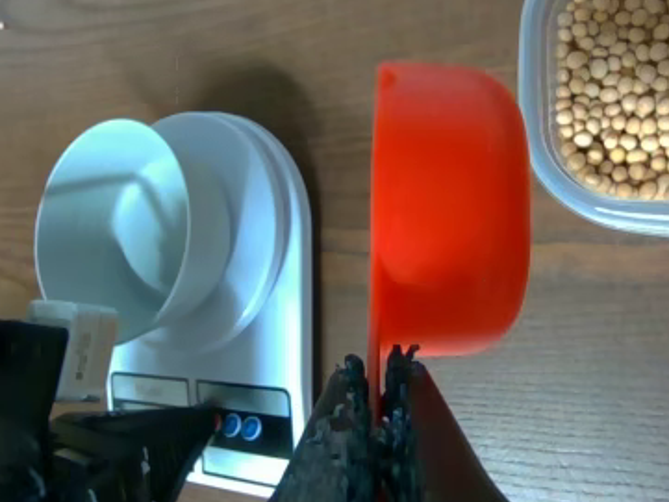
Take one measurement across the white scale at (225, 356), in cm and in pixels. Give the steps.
Real size: about 21.4 cm
Edge pixels: (194, 480), (257, 124)
Apparent size = sqrt((257 - 194)^2 + (480 - 124)^2) = 362 px
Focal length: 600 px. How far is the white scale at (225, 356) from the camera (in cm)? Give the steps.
Distance from the camera = focal length * real size / apparent size = 600 * 21.4 / 362 = 35.5 cm
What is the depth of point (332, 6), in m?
0.365
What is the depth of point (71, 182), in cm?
34.5
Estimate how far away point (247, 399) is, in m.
0.336
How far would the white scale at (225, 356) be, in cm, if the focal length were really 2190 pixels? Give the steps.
Distance from the camera = focal length * real size / apparent size = 2190 * 21.4 / 362 = 129.5 cm
